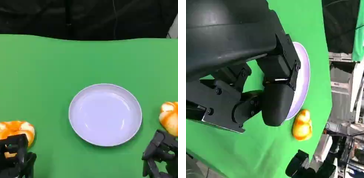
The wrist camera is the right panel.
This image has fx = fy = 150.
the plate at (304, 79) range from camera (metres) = 0.442
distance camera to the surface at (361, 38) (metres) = 0.934
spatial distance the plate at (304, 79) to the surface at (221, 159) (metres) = 0.304
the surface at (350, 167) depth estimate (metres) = 2.890
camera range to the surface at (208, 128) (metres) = 0.222
